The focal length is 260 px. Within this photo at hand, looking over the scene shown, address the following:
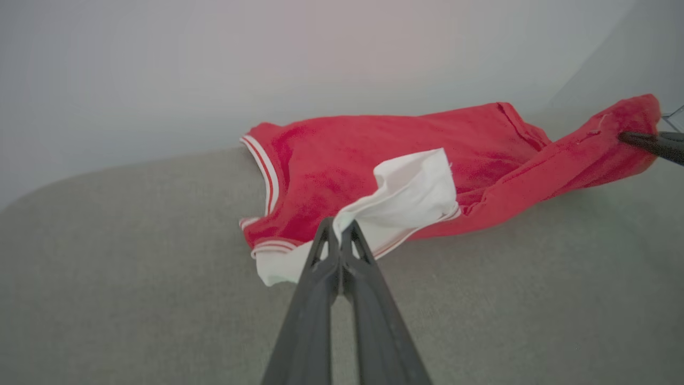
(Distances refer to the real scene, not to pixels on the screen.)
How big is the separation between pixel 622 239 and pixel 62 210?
637 millimetres

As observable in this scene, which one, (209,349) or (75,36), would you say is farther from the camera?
(75,36)

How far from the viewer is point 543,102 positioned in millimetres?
530

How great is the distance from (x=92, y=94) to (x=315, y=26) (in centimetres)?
29.8

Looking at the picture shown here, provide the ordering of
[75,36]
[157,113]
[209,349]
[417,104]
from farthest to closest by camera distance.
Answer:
[417,104]
[157,113]
[75,36]
[209,349]

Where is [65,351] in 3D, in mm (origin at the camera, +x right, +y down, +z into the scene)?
(-237, 142, 204)

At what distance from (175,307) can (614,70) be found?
818mm

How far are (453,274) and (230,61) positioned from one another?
35.5cm

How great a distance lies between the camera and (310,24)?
0.32 m

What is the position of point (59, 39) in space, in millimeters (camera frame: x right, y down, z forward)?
(-310, -159, 262)

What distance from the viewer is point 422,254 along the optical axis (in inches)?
10.04

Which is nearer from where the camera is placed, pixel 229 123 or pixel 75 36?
pixel 75 36

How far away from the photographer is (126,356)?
204 mm

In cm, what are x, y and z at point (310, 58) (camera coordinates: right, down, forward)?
(-4.3, -17.0, 34.7)

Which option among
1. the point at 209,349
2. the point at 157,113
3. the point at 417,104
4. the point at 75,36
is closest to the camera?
the point at 209,349

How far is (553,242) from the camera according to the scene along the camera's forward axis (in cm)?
26.5

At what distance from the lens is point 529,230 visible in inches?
10.73

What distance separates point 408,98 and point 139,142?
0.44 m

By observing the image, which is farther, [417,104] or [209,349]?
[417,104]

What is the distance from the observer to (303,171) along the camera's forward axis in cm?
30.8

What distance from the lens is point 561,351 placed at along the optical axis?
8.22 inches

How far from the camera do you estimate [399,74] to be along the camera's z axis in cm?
40.5

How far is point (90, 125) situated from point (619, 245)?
0.67 metres
